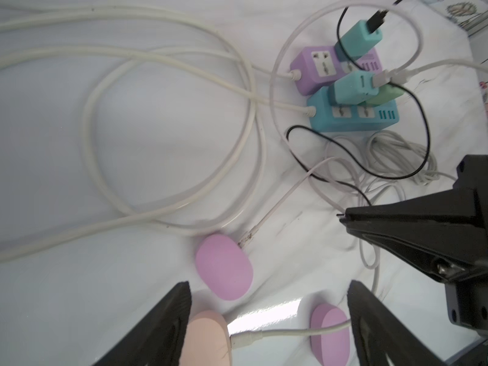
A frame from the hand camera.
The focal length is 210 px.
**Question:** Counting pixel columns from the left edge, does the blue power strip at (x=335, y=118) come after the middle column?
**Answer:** Yes.

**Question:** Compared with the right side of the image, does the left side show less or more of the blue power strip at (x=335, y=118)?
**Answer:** Less.

